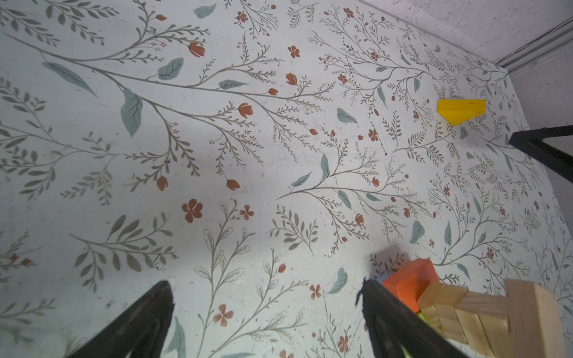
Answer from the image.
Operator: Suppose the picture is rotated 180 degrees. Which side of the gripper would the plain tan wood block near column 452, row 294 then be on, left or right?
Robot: left
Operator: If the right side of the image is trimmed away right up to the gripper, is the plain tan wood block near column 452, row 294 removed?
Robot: yes
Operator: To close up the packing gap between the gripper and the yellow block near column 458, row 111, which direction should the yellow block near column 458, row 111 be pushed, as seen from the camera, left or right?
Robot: left
